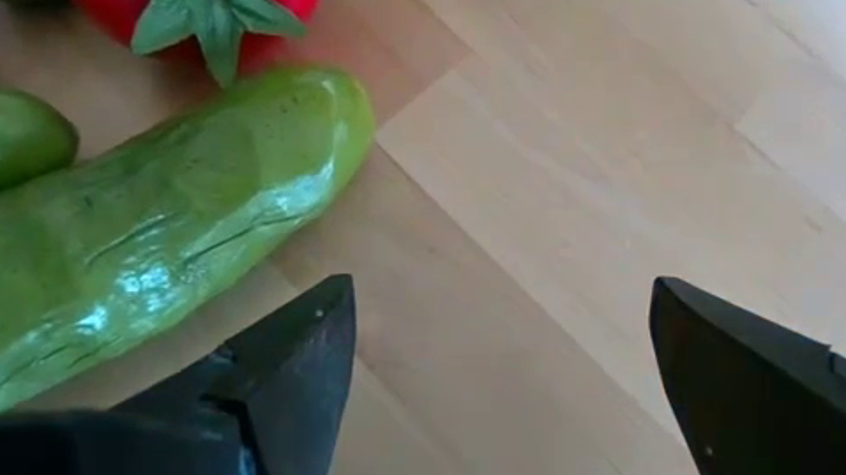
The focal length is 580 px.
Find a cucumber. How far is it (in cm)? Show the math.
Pixel: (67, 265)
Opposite edges: (90, 162), (166, 329)
Span in the image = sqrt((166 - 90)**2 + (329 - 162)**2) = 183 px
Real span ~ 4.3 cm
Distance = focal length * real span / span in the image = 580 * 4.3 / 183 = 13.6 cm
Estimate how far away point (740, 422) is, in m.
0.081
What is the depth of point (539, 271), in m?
0.173
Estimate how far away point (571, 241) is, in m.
0.178
